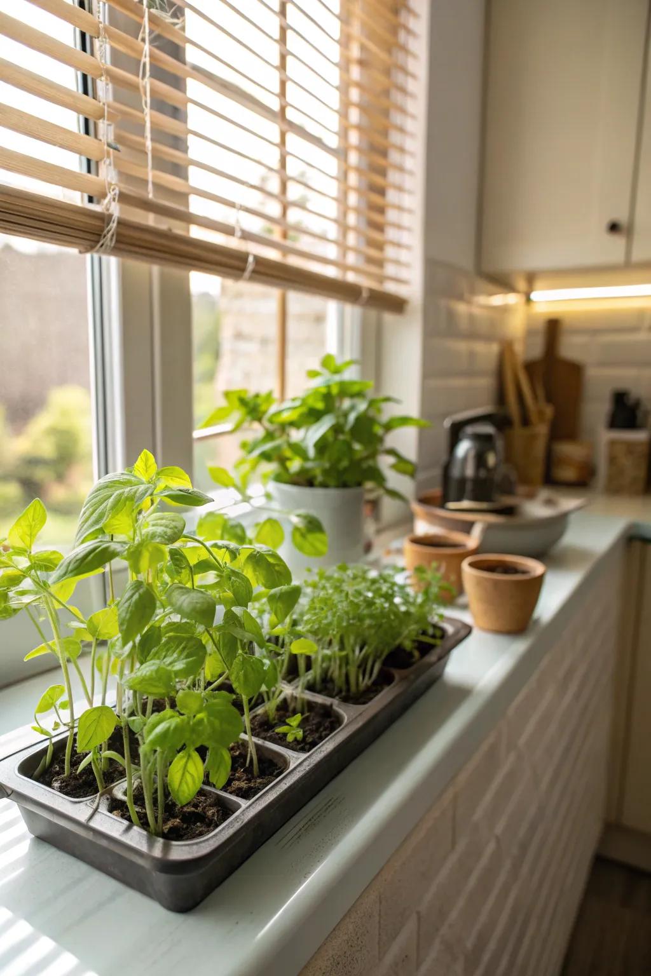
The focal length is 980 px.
depth of the wooden utensil holder at 528,452
A: 184.7 cm
B: 49.0 cm
C: 76.3 cm
D: 118.7 cm
=> A
Distance of the white ceramic pot at 332,520 from the lens?
A: 58.5 cm
B: 15.3 cm
C: 29.9 cm
D: 114.2 cm
=> D
what's the real distance the white ceramic pot at 332,520 to the wooden utensil holder at 528,452
A: 20.1 cm
B: 80.5 cm
C: 40.2 cm
=> B
